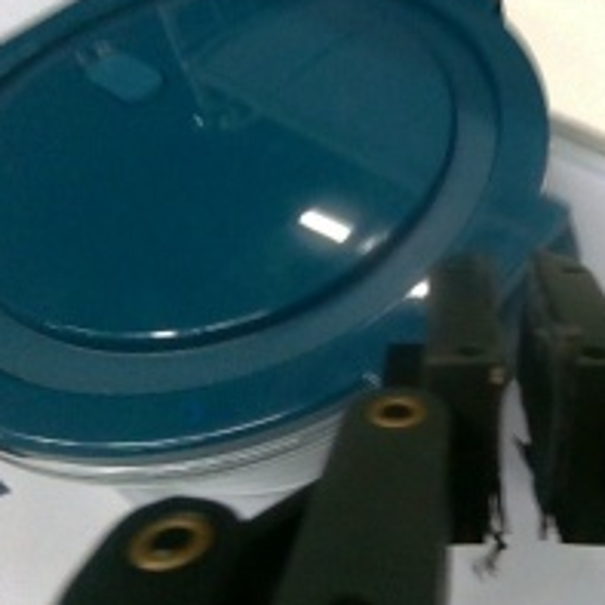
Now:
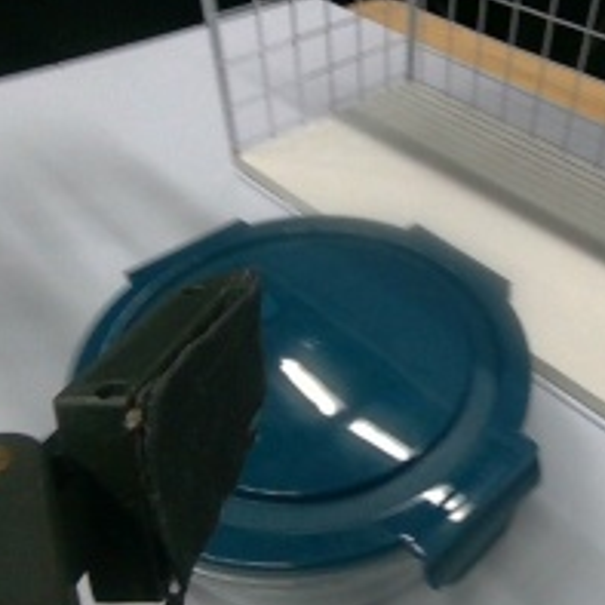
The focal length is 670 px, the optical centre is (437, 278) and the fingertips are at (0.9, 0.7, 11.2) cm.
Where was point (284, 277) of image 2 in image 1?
[168, 46]
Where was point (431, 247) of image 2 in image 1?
out of view
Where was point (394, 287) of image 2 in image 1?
[331, 27]
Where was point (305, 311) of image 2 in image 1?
[201, 85]
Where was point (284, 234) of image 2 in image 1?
out of view
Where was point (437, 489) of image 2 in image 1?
[422, 289]
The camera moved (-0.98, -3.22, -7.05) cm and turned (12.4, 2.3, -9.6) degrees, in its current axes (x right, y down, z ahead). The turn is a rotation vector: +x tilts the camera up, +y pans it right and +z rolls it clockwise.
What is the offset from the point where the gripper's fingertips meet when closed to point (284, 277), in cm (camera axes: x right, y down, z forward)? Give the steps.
In image 1: (168, 46)
Lens distortion: small
With the camera's turn undone = (168, 46) rotated by (-12.4, -2.3, 9.6) degrees = (182, 155)
Disparity in y = 155 - 277 = -122 px
Pixels from centre = 155 - 278 = -123 px
Depth = (focal length · move down - pixels from centre · move ahead) / disparity = (670 · (-3.22) - (-123) · (-7.05)) / (-122) = (-2157.4 - 867.15) / (-122) = -3024.55 / (-122) = 24.8 cm
Right of the camera = (x - centre x) · depth / focal length = (284 - 437) · 24.8 / 670 = -5.7 cm
Down from the camera = (y - centre y) · depth / focal length = (277 - 278) · 24.8 / 670 = 0.0 cm
From the fingertips = (right, down, depth) - fingertips = (-5.7, 0.0, 24.8) - (0.9, 0.7, 11.2) = (-6.6, -0.7, 13.6) cm
Between the fingers? no
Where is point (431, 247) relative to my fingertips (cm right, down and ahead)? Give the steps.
In image 1: out of view, so can't triangulate
Depth by eye ≈ 26.0 cm
Right of the camera = (x - centre x) · depth / focal length = (431 - 437) · 26.0 / 670 = -0.2 cm
Down from the camera = (y - centre y) · depth / focal length = (247 - 278) · 26.0 / 670 = -1.2 cm
From the fingertips = (right, down, depth) - fingertips = (-0.2, -1.2, 26.0) - (0.9, 0.7, 11.2) = (-1.1, -1.9, 14.8) cm
Between the fingers? no
